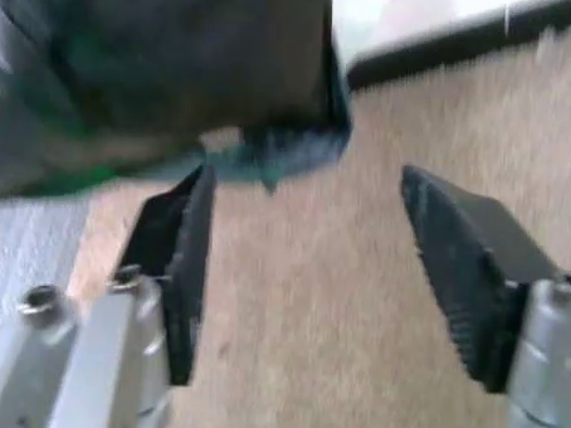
- Say the depth of point x=260, y=292.
A. 91.9 centimetres B. 140.2 centimetres C. 213.9 centimetres D. 60.3 centimetres
- D
- Estimate the distance from the camera to point x=296, y=380.
A. 104.9 centimetres B. 411.4 centimetres C. 53.0 centimetres D. 207.7 centimetres
- C
- From where the camera sits, does point x=364, y=127 lie nearer than point x=366, y=309?
A. No B. Yes
- A
